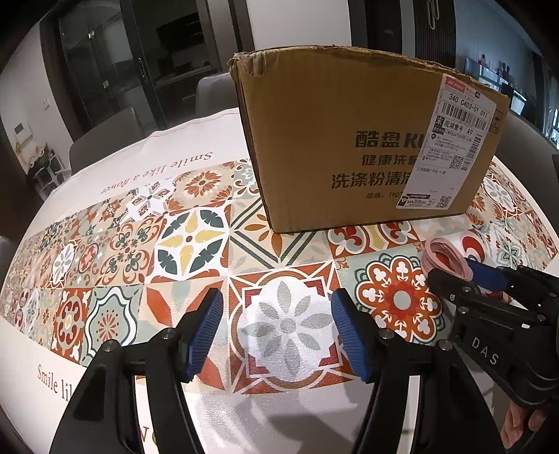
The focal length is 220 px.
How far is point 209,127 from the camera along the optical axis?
0.418m

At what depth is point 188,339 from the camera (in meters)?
0.074

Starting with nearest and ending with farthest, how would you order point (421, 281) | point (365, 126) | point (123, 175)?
point (365, 126) < point (421, 281) < point (123, 175)

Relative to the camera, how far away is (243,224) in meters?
0.213

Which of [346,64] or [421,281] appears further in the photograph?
[421,281]

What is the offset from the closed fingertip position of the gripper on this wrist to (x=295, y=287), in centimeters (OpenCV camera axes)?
(1.4, 0.4, 3.3)

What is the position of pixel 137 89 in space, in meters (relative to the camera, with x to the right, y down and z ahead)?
(-1.950, -2.070, 1.988)

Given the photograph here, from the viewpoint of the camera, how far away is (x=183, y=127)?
463 mm

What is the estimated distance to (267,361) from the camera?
130 millimetres

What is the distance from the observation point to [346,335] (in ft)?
0.297

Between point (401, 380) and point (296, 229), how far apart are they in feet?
0.502

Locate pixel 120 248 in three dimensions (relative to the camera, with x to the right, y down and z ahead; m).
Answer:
(-0.197, 0.014, 0.218)

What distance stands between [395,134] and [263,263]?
5.62 inches

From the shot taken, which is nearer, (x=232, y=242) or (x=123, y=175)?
(x=232, y=242)

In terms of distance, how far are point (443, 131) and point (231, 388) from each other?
0.776ft

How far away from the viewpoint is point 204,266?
186mm

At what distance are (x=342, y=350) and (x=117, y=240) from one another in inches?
11.18

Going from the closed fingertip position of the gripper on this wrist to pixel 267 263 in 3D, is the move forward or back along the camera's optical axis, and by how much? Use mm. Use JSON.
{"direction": "forward", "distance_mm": 50}

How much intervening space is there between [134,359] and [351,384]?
0.126m

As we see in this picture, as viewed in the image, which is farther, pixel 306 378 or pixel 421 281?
pixel 421 281

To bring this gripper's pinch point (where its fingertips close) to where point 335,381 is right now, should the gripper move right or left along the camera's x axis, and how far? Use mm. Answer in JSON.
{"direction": "right", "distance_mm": 39}

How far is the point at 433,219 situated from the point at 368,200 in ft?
0.312

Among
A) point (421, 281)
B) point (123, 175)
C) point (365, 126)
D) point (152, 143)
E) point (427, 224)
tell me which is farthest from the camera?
point (152, 143)

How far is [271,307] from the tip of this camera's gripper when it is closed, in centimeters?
3.0

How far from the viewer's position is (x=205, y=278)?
177 millimetres

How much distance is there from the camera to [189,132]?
429mm

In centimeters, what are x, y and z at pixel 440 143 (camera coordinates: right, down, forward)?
(12.2, -7.1, 11.4)
